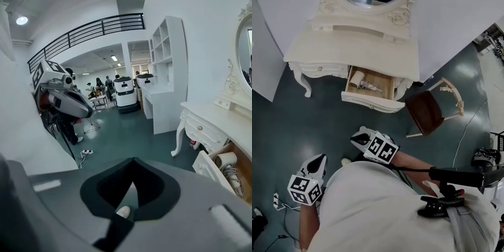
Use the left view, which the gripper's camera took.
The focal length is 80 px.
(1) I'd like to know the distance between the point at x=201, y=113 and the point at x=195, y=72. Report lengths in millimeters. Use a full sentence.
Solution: In the real scene, the point at x=201, y=113 and the point at x=195, y=72 are separated by 802 mm, point to point.
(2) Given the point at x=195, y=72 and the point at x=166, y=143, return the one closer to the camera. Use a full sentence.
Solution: Between the point at x=195, y=72 and the point at x=166, y=143, the one more in the foreground is the point at x=195, y=72.
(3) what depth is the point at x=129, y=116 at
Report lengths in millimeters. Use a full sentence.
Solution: The photo places the point at x=129, y=116 at a depth of 2365 mm.
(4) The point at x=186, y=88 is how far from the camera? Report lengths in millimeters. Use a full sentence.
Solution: The camera sees the point at x=186, y=88 at a depth of 1031 mm.
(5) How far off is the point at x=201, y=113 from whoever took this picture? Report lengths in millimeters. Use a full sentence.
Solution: The camera sees the point at x=201, y=113 at a depth of 446 mm.
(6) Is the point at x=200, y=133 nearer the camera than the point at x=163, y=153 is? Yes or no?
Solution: Yes.
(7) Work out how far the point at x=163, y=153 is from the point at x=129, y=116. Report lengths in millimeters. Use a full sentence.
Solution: The segment joining the point at x=163, y=153 and the point at x=129, y=116 has a length of 1469 mm.
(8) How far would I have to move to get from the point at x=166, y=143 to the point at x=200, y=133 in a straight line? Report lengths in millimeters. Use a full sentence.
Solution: The Euclidean distance from the point at x=166, y=143 to the point at x=200, y=133 measures 836 mm.
